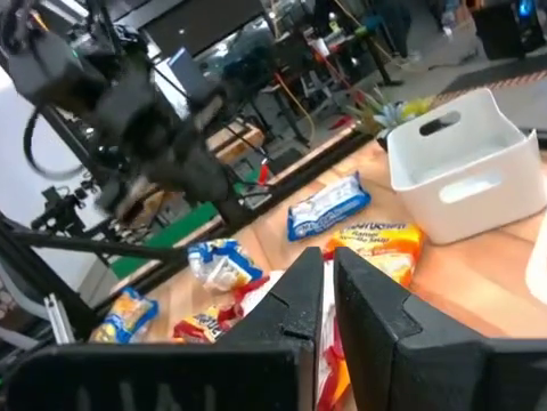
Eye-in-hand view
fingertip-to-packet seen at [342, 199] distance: 45 cm
